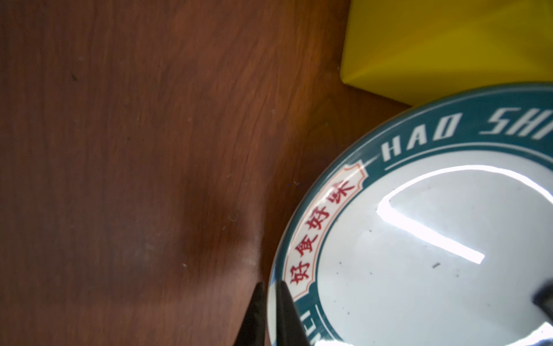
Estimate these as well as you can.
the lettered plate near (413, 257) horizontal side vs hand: right
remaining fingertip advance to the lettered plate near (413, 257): 1.0 inches
